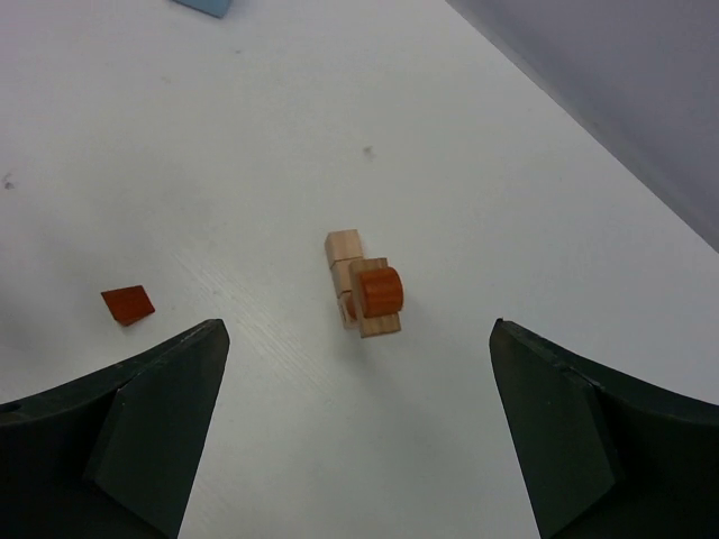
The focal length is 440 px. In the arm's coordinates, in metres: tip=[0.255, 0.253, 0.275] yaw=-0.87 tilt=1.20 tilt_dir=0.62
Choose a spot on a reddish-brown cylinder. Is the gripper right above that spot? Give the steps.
Reddish-brown cylinder: pixel (380, 290)
Spot straight below the gripper: (298, 386)
Error right in the picture ~ 0.049 m
Error up in the picture ~ 0.061 m
Picture right, in the arm's axes = (cos(yaw), sin(yaw)) = (cos(-0.87), sin(-0.87)) = (0.645, -0.764)
Picture up, in the arm's axes = (-sin(yaw), cos(yaw)) = (0.764, 0.645)
Move = error right * picture right + error up * picture up = 0.049 * (0.645, -0.764) + 0.061 * (0.764, 0.645) = (0.078, 0.002) m
Target = tip + move = (0.255, 0.253) + (0.078, 0.002) = (0.333, 0.255) m
Length of the move = sqrt(0.078**2 + 0.002**2) = 0.078 m
Lined up (within 0.02 m)? 0.078 >= 0.02, so no
